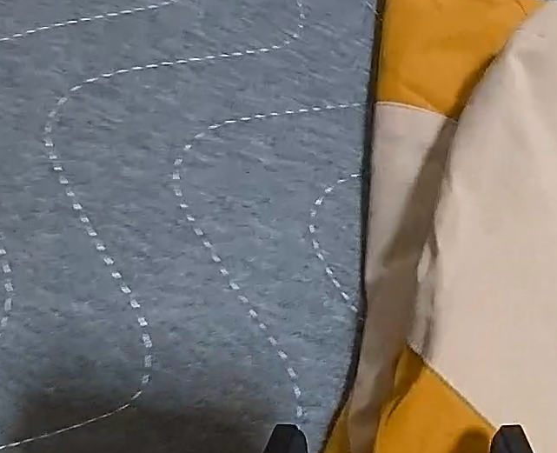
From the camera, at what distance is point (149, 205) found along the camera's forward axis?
0.524ft

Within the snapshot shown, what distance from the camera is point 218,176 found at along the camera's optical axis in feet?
0.551

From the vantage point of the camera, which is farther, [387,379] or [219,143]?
[219,143]

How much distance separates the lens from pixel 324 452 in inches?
5.54

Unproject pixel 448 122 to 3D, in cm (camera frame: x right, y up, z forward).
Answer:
(5.9, 3.8, 17.9)

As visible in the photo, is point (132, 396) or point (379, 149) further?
point (379, 149)

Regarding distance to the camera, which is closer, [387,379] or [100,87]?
[387,379]

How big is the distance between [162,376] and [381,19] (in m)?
0.160

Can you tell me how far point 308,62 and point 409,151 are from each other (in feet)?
0.171

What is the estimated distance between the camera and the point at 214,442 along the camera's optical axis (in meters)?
0.141

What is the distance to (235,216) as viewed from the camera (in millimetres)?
165

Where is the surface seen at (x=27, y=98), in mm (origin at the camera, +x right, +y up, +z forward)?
(-86, 44, 162)

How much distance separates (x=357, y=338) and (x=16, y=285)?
10.5 centimetres

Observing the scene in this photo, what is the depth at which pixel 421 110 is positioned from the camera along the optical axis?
181 mm

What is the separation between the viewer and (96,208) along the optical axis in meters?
0.156

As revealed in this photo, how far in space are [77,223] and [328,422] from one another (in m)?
0.096

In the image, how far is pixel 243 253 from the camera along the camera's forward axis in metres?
0.161

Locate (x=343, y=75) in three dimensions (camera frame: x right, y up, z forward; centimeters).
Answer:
(2.2, 5.7, 19.2)

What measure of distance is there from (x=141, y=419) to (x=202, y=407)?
1.8cm

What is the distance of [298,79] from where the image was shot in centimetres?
18.8

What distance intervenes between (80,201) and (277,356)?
7.6 centimetres
